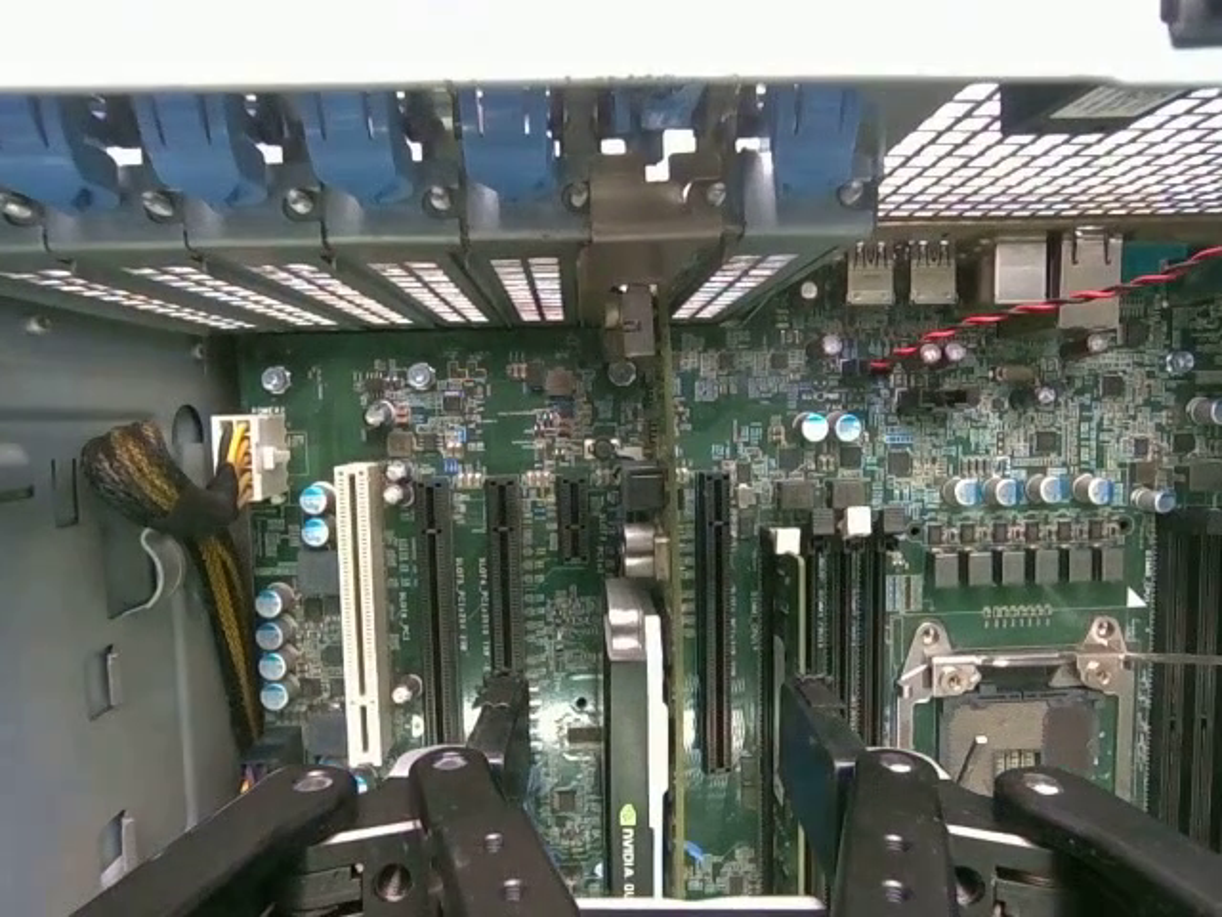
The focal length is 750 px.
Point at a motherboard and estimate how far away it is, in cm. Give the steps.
Location: (923, 526)
Opposite edges: (260, 611), (1154, 558)
Apparent span = sqrt((1154 - 260)^2 + (611 - 558)^2) = 896 px
Actual span: about 27.1 cm
Distance from the camera = focal length * actual span / apparent span = 750 * 27.1 / 896 = 22.7 cm
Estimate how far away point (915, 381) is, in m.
0.223
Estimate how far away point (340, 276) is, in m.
0.133
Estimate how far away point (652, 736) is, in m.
0.153
